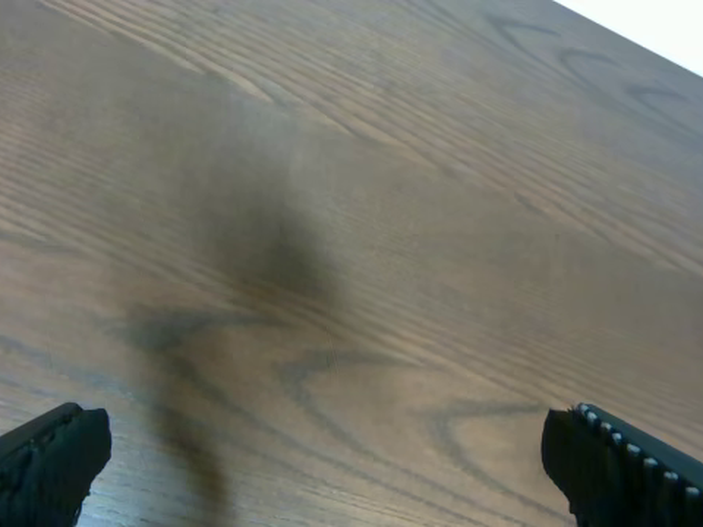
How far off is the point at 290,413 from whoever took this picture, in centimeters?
30.6 cm.
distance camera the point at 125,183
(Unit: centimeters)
32.5 cm.
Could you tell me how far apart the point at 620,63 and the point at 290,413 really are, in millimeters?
598 mm.
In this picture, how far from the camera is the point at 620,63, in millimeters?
611 mm.
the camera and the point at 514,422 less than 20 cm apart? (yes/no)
No.
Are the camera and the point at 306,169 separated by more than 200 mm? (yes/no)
Yes.
